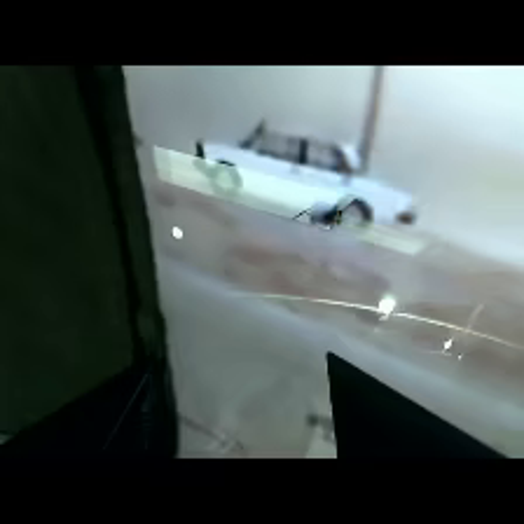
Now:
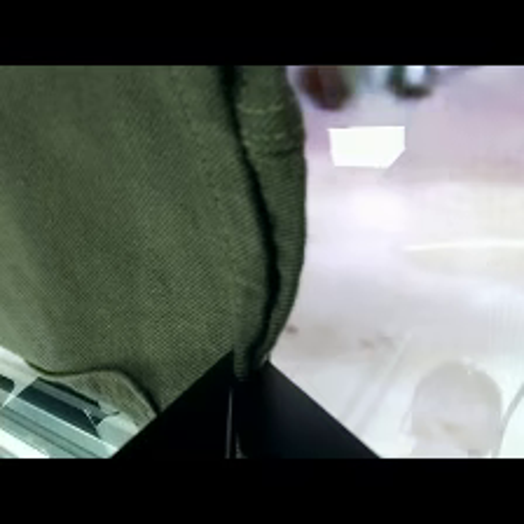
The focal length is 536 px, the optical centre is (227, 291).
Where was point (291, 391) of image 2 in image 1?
on the gripper
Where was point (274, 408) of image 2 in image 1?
on the gripper
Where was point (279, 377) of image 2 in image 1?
on the gripper
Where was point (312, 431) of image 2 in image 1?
on the gripper
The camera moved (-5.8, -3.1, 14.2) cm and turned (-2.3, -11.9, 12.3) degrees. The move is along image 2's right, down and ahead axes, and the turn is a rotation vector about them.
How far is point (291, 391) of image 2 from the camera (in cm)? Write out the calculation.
Same point in image 1: it moves with the camera, so can't triangulate
Depth ≈ 13.4 cm
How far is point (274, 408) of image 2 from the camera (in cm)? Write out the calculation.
Same point in image 1: it moves with the camera, so can't triangulate
Depth ≈ 12.4 cm
